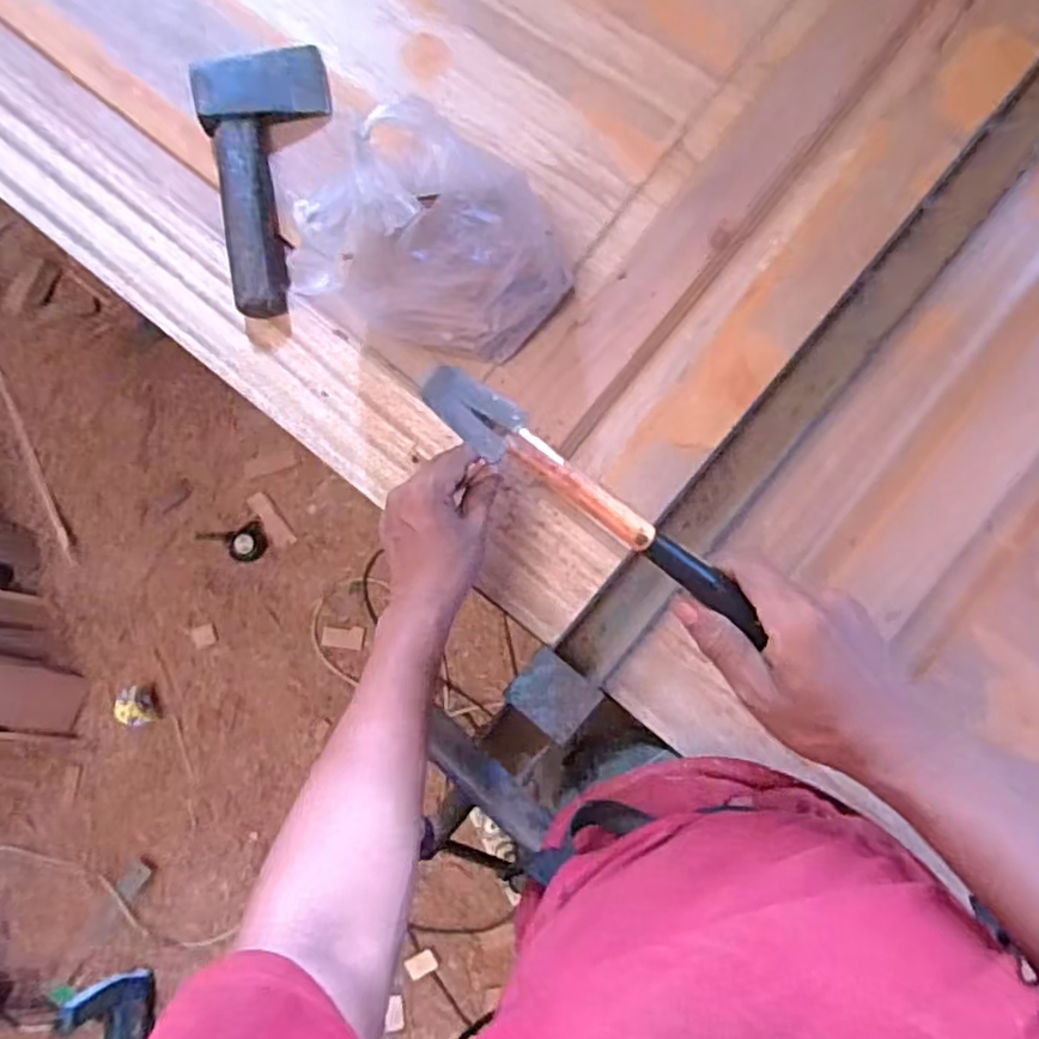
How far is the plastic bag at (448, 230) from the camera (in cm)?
56.2
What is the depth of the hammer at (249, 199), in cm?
66.8
